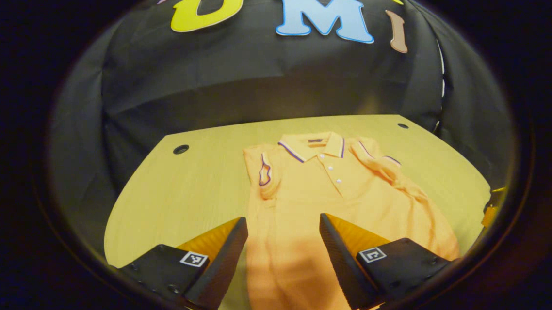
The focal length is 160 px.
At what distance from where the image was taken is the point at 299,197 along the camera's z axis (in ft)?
0.842

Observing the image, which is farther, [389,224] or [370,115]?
[370,115]

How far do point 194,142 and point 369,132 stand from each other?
58.4 centimetres

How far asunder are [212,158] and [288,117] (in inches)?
13.64

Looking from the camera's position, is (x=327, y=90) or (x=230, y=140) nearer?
(x=230, y=140)

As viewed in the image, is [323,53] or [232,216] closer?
[232,216]

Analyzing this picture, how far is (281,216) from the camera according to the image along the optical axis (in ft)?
0.729

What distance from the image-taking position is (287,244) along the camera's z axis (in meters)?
0.180

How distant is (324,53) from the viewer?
41.9 centimetres

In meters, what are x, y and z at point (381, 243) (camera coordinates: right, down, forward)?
(0.072, 0.070, 0.071)

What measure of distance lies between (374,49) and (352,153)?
1.723 ft

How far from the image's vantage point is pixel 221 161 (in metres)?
0.362

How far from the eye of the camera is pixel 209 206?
247 millimetres

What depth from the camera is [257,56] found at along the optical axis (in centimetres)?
43.2

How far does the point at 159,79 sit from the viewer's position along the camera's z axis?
428 millimetres

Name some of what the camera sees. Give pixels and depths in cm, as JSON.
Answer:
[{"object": "pale wooden table", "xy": [199, 186], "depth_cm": 28.9}]

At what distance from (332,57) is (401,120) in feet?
1.543

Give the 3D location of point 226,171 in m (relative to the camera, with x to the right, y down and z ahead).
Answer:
(-0.110, 0.042, 0.328)
